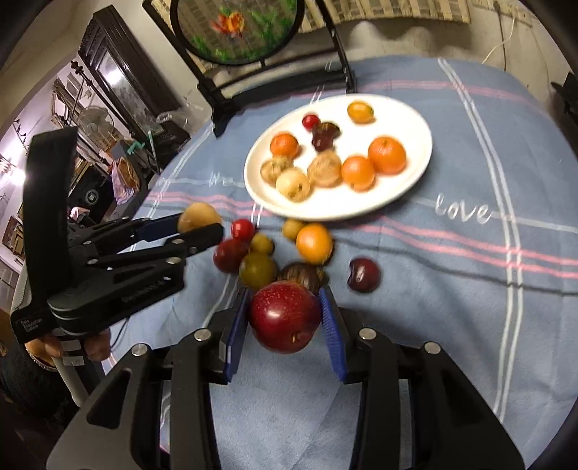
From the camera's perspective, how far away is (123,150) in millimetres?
1451

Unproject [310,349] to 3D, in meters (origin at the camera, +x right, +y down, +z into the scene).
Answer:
(0.021, 0.102, 0.181)

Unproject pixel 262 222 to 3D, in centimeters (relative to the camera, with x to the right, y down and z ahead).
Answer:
(-3.0, -1.7, 27.9)

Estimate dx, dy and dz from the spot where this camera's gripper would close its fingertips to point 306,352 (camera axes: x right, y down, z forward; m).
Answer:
(0.017, 0.069, 0.051)

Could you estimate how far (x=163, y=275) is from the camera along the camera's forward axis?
0.10m

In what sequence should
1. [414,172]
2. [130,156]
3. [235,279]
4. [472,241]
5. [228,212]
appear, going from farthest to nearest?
[130,156] → [228,212] → [235,279] → [414,172] → [472,241]

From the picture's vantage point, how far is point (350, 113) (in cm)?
28.9

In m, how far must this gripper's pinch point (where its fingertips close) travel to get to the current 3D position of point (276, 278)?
0.10

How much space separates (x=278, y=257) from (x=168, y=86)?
169.2 cm

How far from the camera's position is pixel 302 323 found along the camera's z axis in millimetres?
101

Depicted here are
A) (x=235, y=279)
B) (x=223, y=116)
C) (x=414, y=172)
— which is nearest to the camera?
(x=414, y=172)

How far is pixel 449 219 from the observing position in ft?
0.58

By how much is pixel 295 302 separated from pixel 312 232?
114 mm

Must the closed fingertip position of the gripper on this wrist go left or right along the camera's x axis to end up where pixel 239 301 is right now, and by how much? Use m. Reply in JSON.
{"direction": "left", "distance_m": 0.024}

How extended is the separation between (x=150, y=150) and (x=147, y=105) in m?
0.51

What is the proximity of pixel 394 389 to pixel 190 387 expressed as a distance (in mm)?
61

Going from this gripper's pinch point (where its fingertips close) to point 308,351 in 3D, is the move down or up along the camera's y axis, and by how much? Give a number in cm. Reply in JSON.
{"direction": "down", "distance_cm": 6.7}

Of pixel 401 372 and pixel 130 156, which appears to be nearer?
pixel 401 372

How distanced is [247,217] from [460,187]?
27.1cm

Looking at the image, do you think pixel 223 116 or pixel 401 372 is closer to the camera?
pixel 401 372

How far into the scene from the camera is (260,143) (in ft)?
1.09

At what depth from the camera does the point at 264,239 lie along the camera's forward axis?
247mm

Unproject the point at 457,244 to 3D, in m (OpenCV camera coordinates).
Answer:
(0.161, 0.008, 0.163)

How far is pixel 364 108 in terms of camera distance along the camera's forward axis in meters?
0.27

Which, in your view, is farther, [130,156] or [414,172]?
[130,156]

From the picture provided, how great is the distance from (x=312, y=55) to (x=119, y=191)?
7.138 ft

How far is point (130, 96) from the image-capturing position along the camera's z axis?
1.09 m
